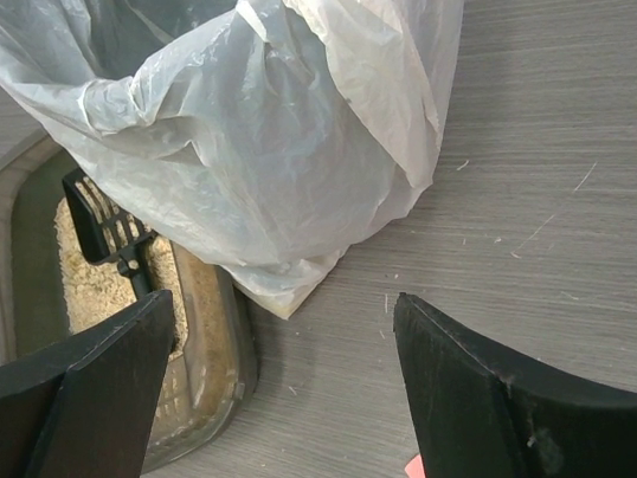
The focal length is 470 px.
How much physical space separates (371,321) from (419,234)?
0.085 meters

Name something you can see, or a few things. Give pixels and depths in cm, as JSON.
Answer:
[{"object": "box", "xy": [201, 360], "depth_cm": 35.2}]

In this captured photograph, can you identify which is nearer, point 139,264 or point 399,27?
point 399,27

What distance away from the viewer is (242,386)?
365 millimetres

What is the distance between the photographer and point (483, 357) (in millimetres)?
92

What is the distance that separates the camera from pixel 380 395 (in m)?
0.385

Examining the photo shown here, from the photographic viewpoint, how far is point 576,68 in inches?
15.59

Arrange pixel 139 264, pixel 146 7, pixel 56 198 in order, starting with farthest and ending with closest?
pixel 56 198
pixel 139 264
pixel 146 7

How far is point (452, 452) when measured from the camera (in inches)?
3.91

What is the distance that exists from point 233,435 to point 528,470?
0.395 metres

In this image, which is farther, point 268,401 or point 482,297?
point 268,401

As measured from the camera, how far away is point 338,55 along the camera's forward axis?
177mm

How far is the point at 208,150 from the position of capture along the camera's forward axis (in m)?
0.219

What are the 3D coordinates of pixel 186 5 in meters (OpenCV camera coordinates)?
(-0.109, -0.192, 0.377)

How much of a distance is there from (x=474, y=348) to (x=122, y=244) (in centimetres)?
45.8

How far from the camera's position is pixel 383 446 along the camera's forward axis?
1.228 ft

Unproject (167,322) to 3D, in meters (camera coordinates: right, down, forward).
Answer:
(-0.048, 0.027, 0.145)

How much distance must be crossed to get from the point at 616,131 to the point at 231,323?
33.8 centimetres
